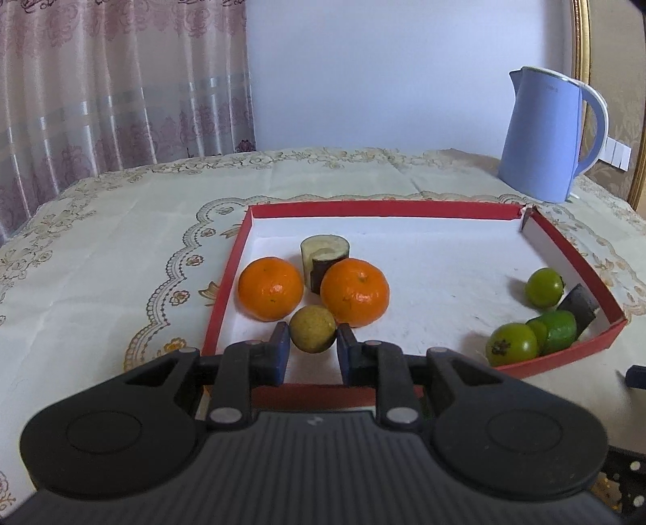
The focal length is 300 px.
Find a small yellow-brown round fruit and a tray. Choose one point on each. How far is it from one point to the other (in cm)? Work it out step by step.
Small yellow-brown round fruit: pixel (313, 327), depth ≈ 14.5 cm
Tray: pixel (456, 265), depth ≈ 25.6 cm
Difference across the image ≈ 13.3 cm
Depth difference = 25.6 - 14.5 = 11.1 cm
Total distance = √(difference across the image² + depth difference²) = √(13.3² + 11.1²) = 17.3 cm
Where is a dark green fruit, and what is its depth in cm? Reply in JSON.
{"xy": [512, 343], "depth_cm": 14.5}
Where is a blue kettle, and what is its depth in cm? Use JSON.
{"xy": [539, 161], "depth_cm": 38.9}
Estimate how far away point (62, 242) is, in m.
0.303
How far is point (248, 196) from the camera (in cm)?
38.6
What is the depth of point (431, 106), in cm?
94.8
